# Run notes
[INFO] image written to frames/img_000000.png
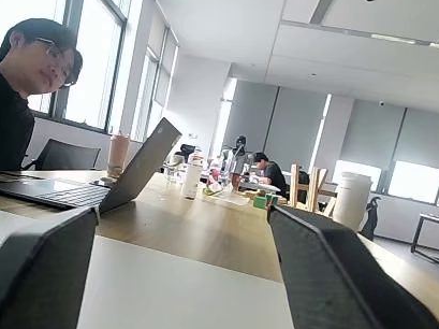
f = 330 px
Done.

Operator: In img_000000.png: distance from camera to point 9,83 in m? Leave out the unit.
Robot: 0.941
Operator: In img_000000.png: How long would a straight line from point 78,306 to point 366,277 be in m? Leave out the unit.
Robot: 0.072
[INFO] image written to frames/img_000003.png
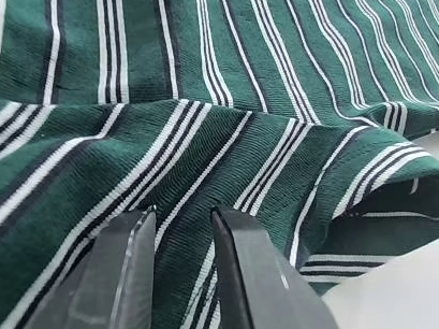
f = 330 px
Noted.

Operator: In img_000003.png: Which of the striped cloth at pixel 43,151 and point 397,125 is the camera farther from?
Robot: point 397,125
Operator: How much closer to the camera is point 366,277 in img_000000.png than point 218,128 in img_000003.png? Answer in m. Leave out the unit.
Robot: 0.050
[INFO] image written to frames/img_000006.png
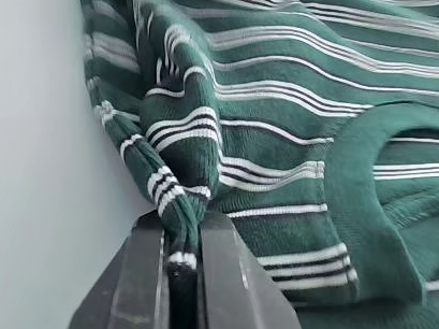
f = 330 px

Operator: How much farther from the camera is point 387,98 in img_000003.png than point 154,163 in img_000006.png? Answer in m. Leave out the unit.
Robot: 0.094
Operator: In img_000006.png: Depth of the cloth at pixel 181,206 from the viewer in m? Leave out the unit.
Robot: 0.078
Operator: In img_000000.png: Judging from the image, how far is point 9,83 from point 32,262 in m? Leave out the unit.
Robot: 1.095
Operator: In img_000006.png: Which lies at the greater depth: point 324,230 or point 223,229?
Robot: point 324,230
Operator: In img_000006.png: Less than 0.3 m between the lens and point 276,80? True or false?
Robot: True
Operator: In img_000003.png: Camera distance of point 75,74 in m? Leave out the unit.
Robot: 0.110
